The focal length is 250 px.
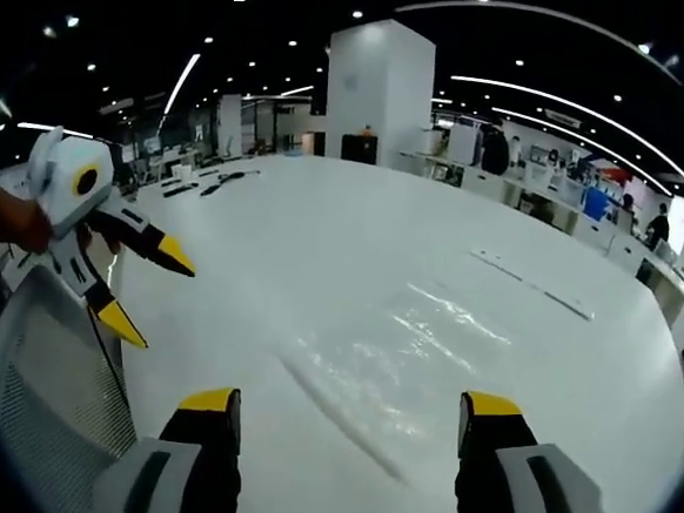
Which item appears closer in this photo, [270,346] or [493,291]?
[270,346]

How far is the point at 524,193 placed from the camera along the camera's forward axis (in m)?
2.832

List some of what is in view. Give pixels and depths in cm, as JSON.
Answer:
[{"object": "bag", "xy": [406, 349], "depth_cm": 24.6}]

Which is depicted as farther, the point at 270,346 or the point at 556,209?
the point at 556,209

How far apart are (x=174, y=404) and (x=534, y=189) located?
7.361 feet

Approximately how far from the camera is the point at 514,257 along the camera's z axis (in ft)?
1.494

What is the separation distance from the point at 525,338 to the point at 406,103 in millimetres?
2467

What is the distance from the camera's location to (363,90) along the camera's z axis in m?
2.116

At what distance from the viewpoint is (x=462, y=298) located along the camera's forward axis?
32.6 cm

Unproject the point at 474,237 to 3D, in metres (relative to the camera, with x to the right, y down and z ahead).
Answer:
(0.308, -0.048, 0.524)

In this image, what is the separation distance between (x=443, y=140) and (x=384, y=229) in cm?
197.4

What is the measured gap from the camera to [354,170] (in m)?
1.129

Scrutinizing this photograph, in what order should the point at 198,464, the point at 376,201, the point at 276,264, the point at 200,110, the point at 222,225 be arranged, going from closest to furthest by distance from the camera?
the point at 198,464, the point at 276,264, the point at 222,225, the point at 376,201, the point at 200,110

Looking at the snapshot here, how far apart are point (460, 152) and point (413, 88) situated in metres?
0.890

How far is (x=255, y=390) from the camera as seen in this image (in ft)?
0.633

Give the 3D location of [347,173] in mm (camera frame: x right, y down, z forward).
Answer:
(22, -370, 1061)

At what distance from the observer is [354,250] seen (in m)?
0.432

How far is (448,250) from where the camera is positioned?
458 millimetres
